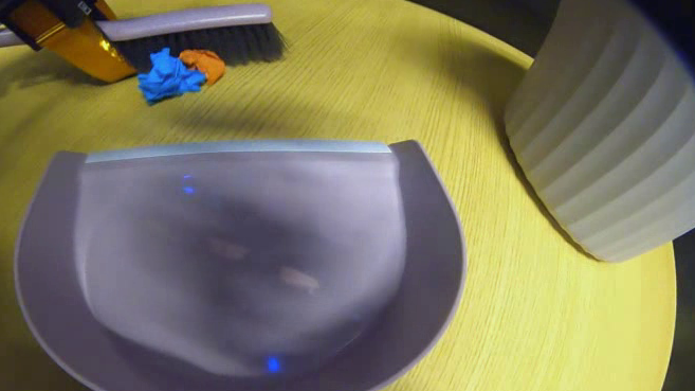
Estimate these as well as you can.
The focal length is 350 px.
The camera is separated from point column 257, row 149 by seventeen centimetres.
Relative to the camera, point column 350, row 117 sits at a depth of twenty-three centimetres.
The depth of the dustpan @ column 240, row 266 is fifteen centimetres.
